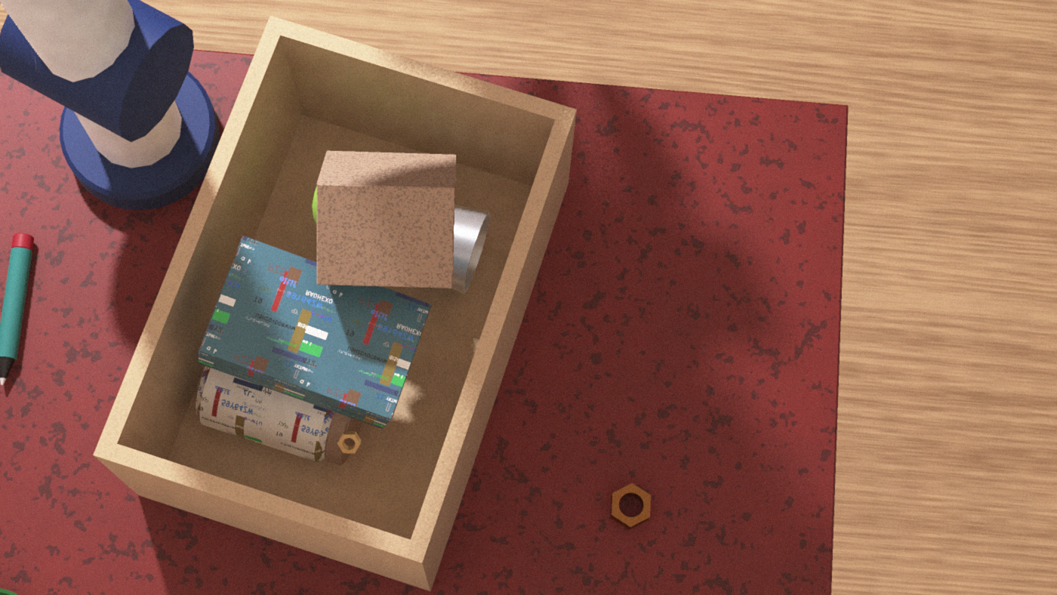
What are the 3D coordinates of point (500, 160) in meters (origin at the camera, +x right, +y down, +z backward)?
(-0.025, -0.119, -1.508)

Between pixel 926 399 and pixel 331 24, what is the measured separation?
3.366ft

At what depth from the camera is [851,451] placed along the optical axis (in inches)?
95.22

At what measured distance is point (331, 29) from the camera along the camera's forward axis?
2588 millimetres

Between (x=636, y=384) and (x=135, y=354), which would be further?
(x=636, y=384)

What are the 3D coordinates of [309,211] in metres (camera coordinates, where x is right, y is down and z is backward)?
(-0.193, -0.076, -1.533)

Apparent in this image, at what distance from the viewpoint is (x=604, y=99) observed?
5.158 ft

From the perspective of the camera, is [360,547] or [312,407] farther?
[312,407]

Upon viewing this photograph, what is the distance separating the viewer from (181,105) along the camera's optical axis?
1526 mm

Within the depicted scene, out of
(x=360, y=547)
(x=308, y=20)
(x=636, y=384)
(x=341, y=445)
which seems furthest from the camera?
(x=308, y=20)

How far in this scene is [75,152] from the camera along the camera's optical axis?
151.1 centimetres

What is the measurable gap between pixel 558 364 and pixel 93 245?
42.2 cm

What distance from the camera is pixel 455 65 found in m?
2.575

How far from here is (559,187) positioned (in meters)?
1.466

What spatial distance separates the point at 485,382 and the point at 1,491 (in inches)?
17.29

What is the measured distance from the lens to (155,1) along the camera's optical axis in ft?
8.516

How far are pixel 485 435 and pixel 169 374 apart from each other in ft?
0.896
